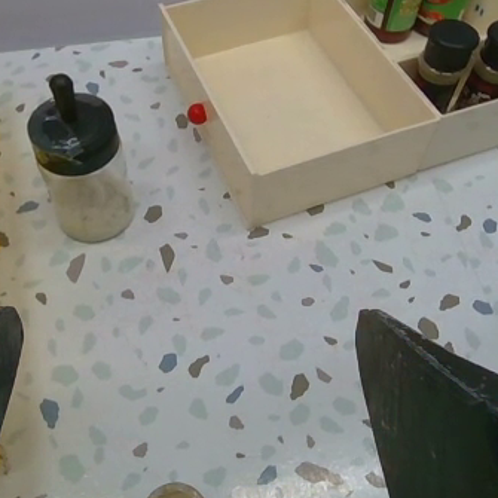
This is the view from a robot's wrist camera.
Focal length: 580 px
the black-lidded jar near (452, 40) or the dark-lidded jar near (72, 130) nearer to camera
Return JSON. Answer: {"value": "dark-lidded jar"}
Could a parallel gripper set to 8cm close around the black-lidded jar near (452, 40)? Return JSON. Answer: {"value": true}
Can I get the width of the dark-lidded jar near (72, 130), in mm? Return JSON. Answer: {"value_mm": 60}
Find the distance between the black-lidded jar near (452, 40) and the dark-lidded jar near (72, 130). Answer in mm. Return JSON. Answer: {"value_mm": 308}
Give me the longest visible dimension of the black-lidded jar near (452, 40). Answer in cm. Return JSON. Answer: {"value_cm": 6.5}
